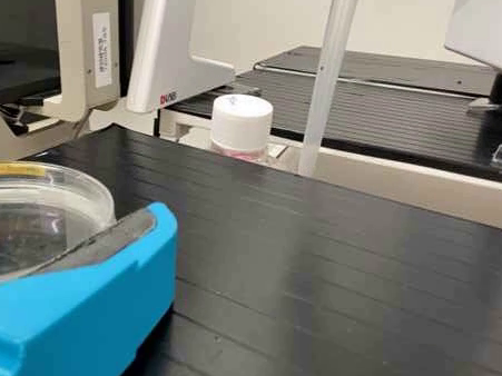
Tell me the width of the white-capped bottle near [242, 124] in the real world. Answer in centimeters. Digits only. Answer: 4.0
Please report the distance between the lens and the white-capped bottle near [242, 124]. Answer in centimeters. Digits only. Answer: 32.6
